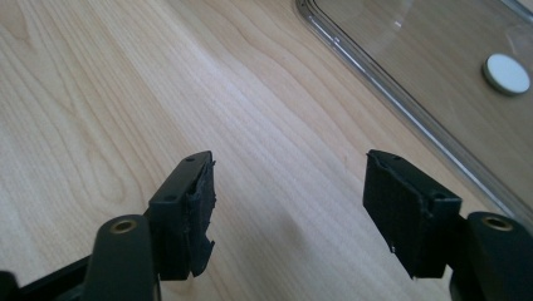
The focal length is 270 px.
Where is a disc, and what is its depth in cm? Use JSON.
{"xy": [507, 74], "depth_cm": 20.8}
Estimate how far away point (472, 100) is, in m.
0.195
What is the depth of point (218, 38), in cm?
17.4
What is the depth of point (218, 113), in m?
0.152
